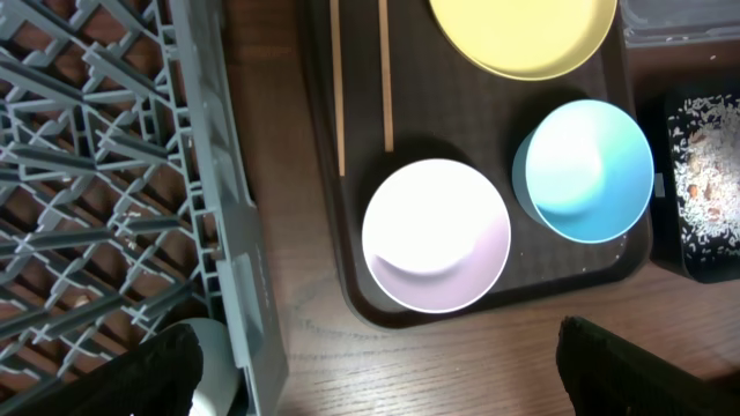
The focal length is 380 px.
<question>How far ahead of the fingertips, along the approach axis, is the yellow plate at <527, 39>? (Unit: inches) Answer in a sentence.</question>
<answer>The axial distance from the jaws to the yellow plate at <527, 39> is 12.4 in.</answer>
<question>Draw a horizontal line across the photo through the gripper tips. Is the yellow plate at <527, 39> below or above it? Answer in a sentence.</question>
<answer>In the photo, the yellow plate at <527, 39> is above the gripper tips.</answer>
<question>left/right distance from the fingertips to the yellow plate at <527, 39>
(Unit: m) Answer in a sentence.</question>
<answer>The sideways correction needed to align the end effector with the yellow plate at <527, 39> is 0.145 m to the right.</answer>
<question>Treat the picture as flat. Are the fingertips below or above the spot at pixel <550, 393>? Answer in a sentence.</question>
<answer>The fingertips appear above the spot at pixel <550, 393> in the picture.</answer>
